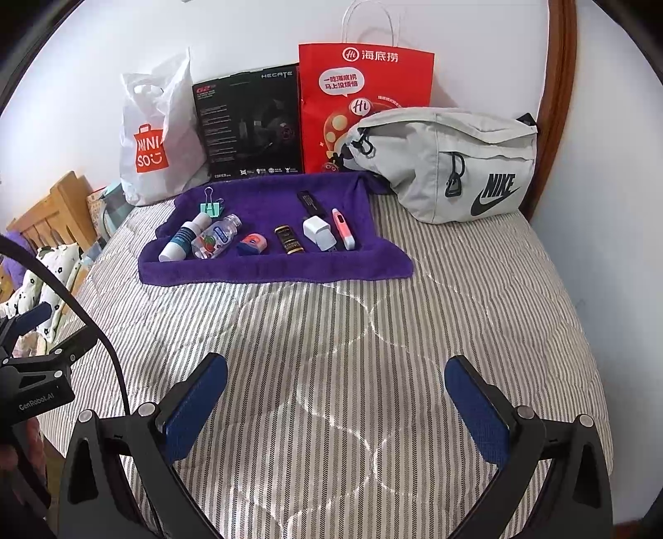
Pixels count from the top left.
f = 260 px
3D distance between the white charger block located at [317, 233] and the point at [257, 367] ... 18.4 cm
the dark tube located at [290, 239] z-depth ... 34.1 cm
point-to-point distance the green binder clip located at [212, 205]–the grey Nike pouch located at [452, 162] ... 38.9 cm
distance from the black stick located at [310, 202] to the point at [540, 310] ... 39.3 cm
the white charger block located at [317, 233] vs the green binder clip located at [212, 205] farther ... The green binder clip
measured depth of the white bottle located at [182, 241] ... 31.9 cm
the grey-striped quilted mattress located at [352, 353] depth (from camera) ... 25.2 cm
